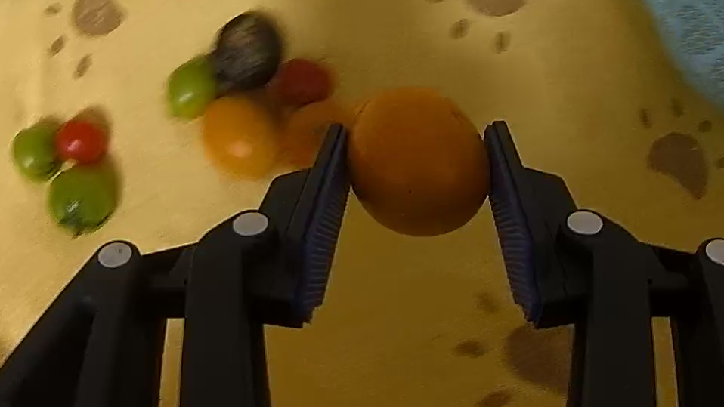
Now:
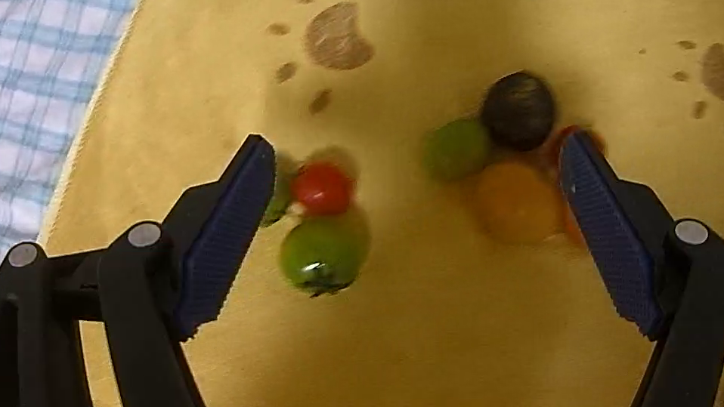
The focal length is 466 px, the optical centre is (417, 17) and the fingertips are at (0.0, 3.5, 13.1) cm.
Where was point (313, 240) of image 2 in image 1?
[68, 185]
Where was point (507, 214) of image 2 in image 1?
[223, 147]
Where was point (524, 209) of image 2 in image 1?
[243, 139]
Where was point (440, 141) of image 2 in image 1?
[169, 85]
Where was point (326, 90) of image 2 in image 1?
[87, 55]
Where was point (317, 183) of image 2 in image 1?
[72, 136]
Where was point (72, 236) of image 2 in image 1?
out of view
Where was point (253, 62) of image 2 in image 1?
[34, 41]
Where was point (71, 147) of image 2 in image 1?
out of view
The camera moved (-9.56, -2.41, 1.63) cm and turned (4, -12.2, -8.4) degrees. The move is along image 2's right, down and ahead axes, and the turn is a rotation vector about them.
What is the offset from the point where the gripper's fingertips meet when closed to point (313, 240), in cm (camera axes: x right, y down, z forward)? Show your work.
Match in image 1: (68, 185)
Lens distortion: too large to triangulate
Depth ≈ 17.2 cm
Right of the camera ≈ -4.3 cm
Down from the camera ≈ 9.2 cm
Offset = (right, down, depth) - fingertips = (-4.3, 9.2, 17.2) - (0.0, 3.5, 13.1) = (-4.3, 5.7, 4.1) cm
Between the fingers? no
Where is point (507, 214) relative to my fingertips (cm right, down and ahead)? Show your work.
Match in image 1: (223, 147)
Lens distortion: too large to triangulate
Depth ≈ 19.1 cm
Right of the camera ≈ 4.0 cm
Down from the camera ≈ 8.8 cm
Offset = (right, down, depth) - fingertips = (4.0, 8.8, 19.1) - (0.0, 3.5, 13.1) = (4.0, 5.3, 6.0) cm
Between the fingers? no
